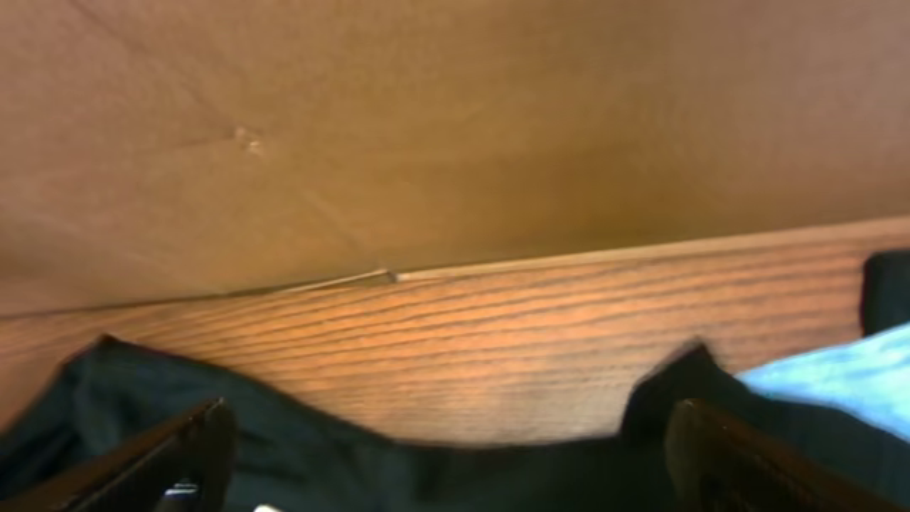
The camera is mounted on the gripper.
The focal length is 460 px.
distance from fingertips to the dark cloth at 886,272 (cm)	26.0
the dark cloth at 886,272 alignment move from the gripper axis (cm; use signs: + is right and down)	21.9, 3.3
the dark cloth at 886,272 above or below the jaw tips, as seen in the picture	above
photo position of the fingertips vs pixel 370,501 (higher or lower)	higher
